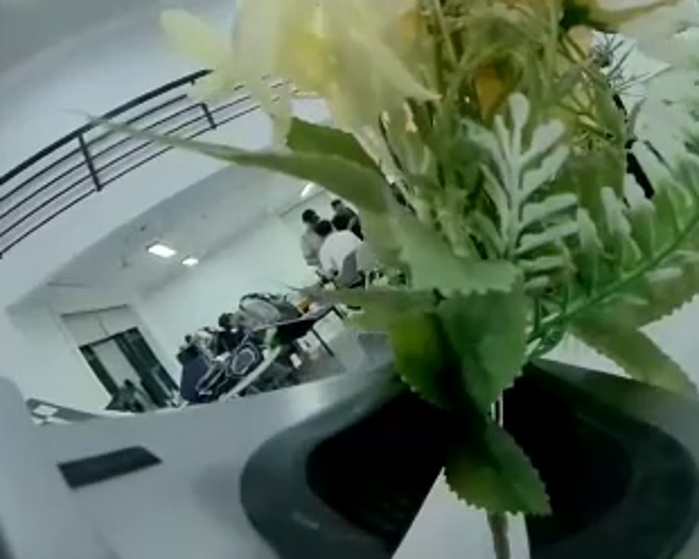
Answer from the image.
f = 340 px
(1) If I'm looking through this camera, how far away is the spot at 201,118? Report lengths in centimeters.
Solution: 411.2 cm
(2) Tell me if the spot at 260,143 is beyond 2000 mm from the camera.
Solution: Yes
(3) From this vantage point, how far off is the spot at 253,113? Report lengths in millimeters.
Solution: 4117 mm
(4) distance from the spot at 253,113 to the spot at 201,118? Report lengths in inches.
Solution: 26.2 in
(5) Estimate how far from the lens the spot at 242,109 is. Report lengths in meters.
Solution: 4.142 m
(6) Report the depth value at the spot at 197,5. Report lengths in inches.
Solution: 156.3 in
